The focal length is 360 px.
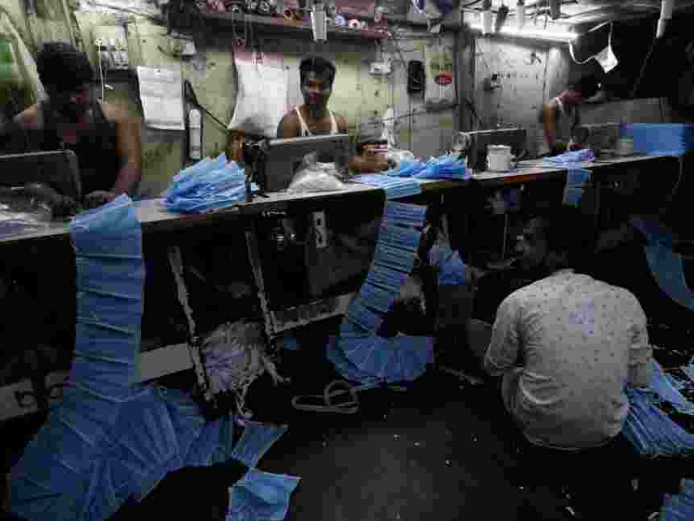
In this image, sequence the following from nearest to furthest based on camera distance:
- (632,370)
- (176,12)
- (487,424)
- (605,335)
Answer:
(605,335)
(632,370)
(487,424)
(176,12)

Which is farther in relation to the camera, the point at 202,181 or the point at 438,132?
the point at 438,132

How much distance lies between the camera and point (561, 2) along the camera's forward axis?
4.32 m

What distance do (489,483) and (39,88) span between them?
465cm

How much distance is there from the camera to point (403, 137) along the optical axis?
551 centimetres

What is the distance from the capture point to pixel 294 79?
459cm

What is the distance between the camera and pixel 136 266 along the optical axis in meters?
1.68

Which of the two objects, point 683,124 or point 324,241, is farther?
point 683,124

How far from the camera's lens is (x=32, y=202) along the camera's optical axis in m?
1.82

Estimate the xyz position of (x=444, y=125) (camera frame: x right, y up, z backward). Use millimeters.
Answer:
(1619, 2205, -5773)

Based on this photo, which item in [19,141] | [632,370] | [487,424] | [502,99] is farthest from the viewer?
[502,99]

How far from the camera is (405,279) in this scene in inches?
93.6

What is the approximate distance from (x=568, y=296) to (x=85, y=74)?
326 cm

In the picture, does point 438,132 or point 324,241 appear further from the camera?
point 438,132

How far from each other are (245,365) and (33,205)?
55.7 inches

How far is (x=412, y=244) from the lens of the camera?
7.53 feet

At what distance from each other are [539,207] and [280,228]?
2508mm

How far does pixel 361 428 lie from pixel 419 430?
360 millimetres

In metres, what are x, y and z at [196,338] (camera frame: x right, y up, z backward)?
(-0.88, -0.46, -2.14)

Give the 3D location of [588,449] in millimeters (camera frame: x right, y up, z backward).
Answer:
(1316, -1026, -1881)

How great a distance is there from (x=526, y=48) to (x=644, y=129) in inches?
92.7

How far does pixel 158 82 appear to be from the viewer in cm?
381

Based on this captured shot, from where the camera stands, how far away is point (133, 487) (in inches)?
73.4
